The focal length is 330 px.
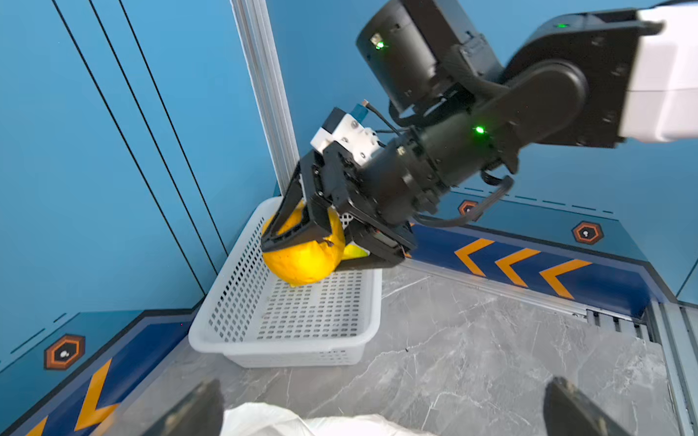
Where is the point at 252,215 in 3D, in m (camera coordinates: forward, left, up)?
(0.685, 0.188, 0.005)

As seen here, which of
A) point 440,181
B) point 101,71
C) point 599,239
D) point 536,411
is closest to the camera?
point 440,181

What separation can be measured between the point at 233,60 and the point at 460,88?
52.5 cm

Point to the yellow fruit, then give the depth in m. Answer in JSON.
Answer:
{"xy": [301, 264], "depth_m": 0.303}

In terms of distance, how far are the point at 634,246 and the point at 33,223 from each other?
83.3cm

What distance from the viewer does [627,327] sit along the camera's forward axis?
50.7cm

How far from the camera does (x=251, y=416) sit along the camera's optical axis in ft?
0.905

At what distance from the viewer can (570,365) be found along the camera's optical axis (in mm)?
460

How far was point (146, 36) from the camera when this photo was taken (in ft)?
1.620

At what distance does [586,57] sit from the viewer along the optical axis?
0.482 feet

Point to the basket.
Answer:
[282,353]

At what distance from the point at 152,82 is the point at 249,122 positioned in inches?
7.46

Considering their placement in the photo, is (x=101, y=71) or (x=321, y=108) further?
(x=321, y=108)

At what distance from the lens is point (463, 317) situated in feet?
1.809

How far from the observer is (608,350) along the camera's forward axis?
46.6cm

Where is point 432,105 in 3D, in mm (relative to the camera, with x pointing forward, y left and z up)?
(223, -59, 74)

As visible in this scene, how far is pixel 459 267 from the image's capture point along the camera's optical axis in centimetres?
69.3

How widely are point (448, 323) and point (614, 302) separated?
31.6cm
